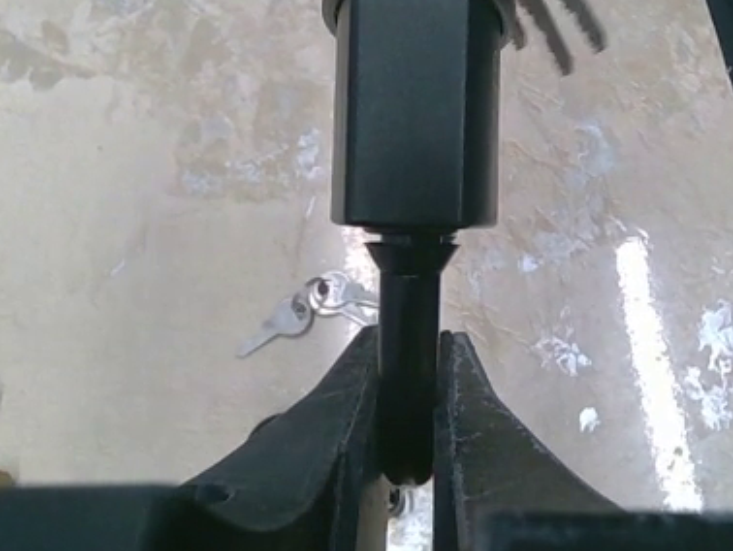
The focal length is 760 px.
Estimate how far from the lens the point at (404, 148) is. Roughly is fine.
approximately 10 cm
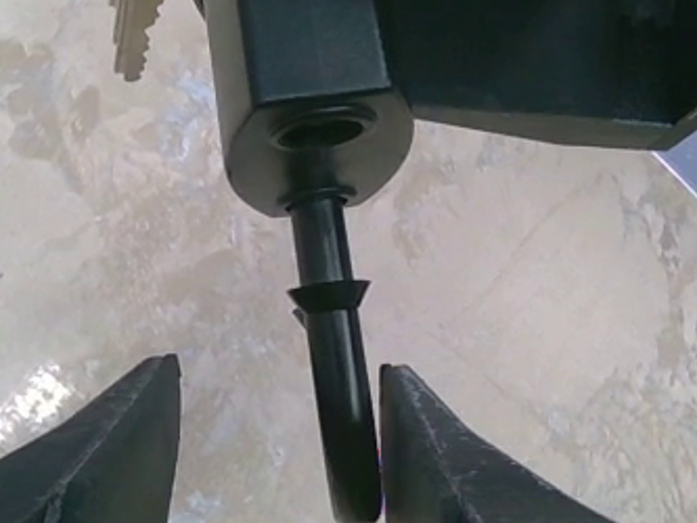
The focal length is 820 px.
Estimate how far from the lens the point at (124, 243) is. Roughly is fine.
approximately 32 cm
